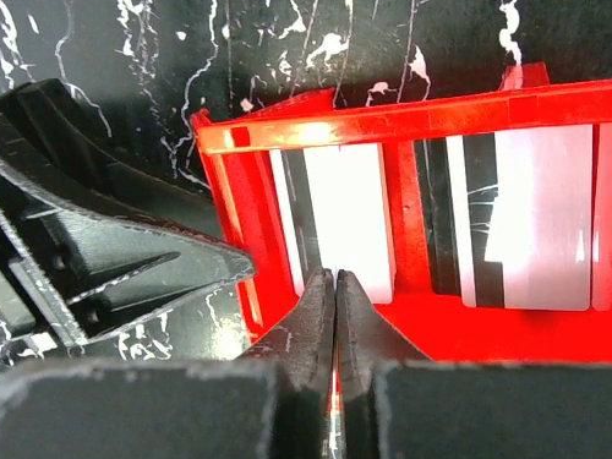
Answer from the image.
What's the camera depth reading for the spot at (x=429, y=311)?
=> about 8.9 inches
Does the spot at (x=382, y=60) lie beyond 20 inches of the camera? Answer yes or no.
=> no
Give the depth of the spot at (x=82, y=381) relative to the camera.
=> about 1.4 inches
